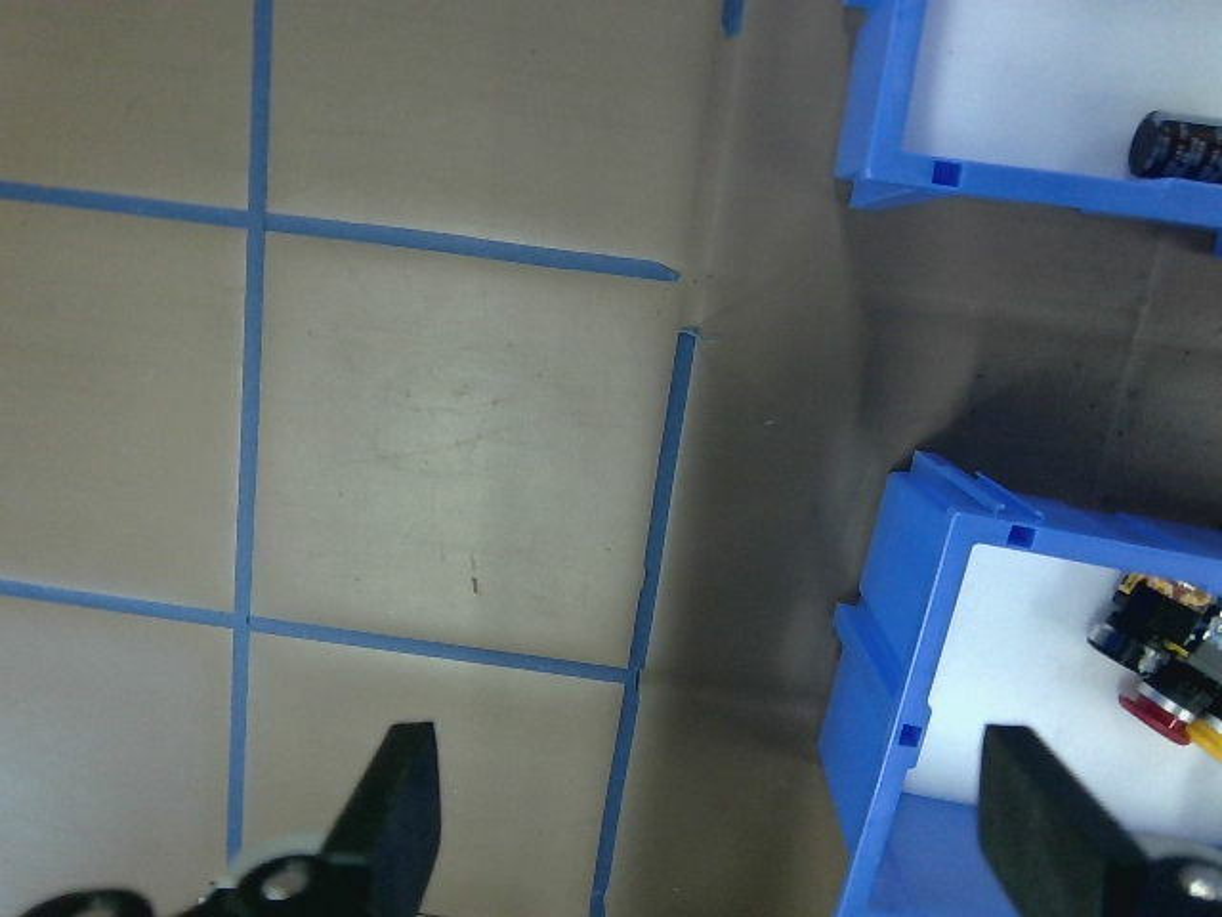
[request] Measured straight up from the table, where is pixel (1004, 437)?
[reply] 0.0 cm
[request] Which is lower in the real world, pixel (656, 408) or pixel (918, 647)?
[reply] Pixel (656, 408)
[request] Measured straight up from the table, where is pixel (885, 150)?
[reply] 13.3 cm
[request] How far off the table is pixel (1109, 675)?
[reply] 1.6 cm
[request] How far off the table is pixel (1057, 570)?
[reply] 1.7 cm
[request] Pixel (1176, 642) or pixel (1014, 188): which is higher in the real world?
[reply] Pixel (1014, 188)
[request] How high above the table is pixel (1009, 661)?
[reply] 1.8 cm
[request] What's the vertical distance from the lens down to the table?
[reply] 49.2 cm
